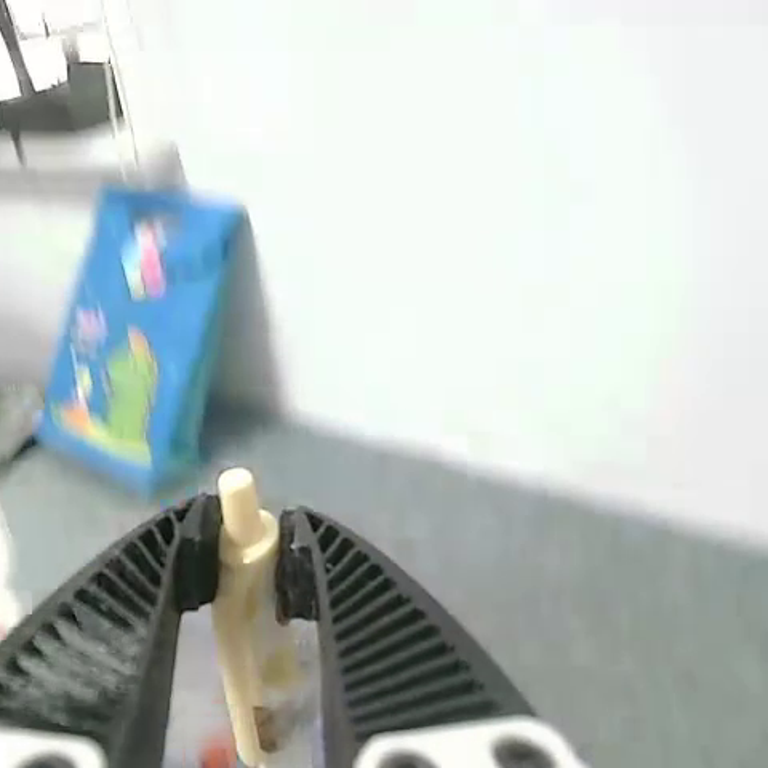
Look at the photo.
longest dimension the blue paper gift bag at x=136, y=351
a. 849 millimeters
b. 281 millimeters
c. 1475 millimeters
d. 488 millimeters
b. 281 millimeters
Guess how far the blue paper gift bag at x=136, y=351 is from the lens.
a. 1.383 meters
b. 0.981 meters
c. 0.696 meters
c. 0.696 meters
